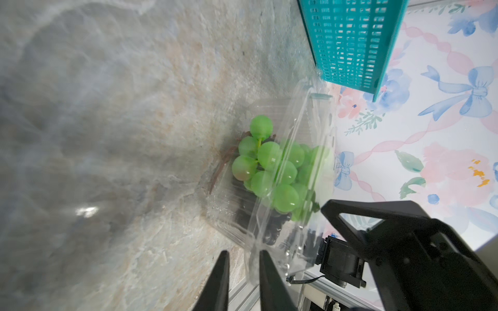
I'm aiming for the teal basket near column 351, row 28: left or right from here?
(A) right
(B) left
(A)
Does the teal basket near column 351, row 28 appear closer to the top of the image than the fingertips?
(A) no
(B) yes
(B)
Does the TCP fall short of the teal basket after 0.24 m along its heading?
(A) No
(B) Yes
(A)
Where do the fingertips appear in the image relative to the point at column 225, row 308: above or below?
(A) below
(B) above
(B)
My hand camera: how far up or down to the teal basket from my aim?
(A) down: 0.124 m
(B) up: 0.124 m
(B)
